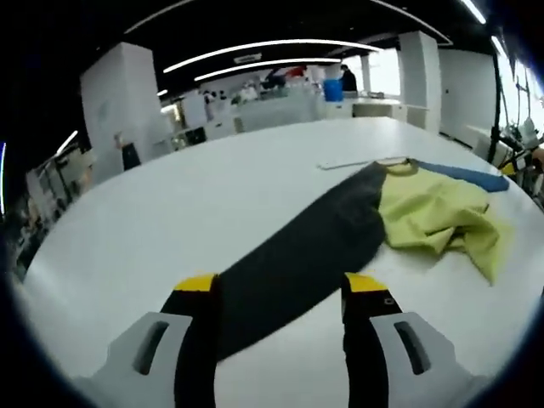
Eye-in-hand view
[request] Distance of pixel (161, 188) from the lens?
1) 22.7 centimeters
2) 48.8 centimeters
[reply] 2)
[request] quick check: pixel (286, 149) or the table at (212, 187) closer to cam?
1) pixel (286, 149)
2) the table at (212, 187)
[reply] 2)
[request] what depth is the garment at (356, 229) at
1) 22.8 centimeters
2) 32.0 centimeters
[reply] 1)
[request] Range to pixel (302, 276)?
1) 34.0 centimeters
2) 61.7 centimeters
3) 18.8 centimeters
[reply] 3)
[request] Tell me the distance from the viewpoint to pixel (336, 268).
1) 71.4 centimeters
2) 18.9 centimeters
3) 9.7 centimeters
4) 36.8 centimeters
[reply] 2)
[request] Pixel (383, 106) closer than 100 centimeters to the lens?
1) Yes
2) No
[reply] 2)
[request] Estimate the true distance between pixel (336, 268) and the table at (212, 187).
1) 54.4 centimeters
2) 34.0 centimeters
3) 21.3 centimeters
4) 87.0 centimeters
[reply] 2)
